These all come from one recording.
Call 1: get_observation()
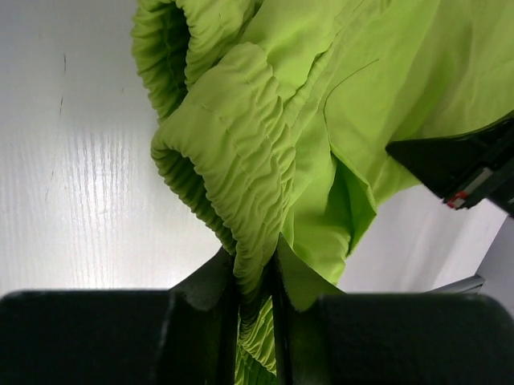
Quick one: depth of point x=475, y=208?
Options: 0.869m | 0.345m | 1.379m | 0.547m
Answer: 0.547m
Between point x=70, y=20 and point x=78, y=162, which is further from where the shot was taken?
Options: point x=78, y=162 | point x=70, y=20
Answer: point x=78, y=162
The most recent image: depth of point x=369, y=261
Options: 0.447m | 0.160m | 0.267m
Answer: 0.447m
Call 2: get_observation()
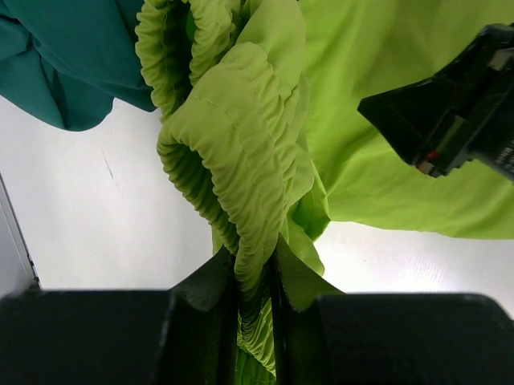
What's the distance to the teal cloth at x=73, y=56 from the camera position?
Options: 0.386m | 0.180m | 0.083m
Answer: 0.180m
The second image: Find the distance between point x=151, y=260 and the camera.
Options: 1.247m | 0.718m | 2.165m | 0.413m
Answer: 0.413m
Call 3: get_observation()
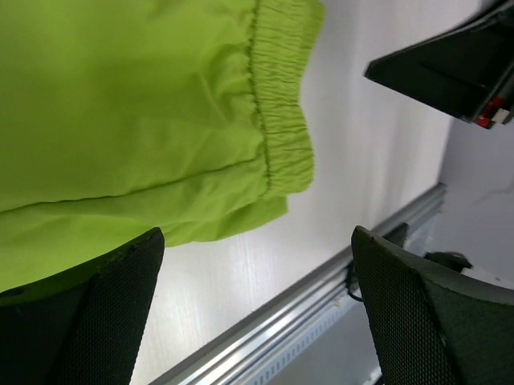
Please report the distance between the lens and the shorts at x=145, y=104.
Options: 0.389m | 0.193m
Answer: 0.193m
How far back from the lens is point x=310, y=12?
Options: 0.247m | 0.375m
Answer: 0.247m
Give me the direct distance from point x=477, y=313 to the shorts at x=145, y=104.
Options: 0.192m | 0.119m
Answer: 0.192m
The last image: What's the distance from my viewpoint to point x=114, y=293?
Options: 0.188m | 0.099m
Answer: 0.099m
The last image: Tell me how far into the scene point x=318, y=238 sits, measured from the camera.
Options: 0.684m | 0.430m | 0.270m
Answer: 0.430m
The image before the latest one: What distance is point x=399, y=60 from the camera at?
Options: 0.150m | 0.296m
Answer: 0.296m
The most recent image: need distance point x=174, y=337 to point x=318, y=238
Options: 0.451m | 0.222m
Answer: 0.222m
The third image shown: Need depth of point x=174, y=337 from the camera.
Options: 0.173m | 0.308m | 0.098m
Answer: 0.308m
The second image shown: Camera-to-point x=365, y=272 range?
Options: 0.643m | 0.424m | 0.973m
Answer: 0.424m
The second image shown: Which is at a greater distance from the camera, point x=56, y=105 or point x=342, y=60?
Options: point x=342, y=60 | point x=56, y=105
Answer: point x=342, y=60
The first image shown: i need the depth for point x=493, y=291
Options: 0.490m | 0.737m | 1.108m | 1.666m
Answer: 0.737m
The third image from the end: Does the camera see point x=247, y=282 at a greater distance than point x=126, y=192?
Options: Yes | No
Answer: No
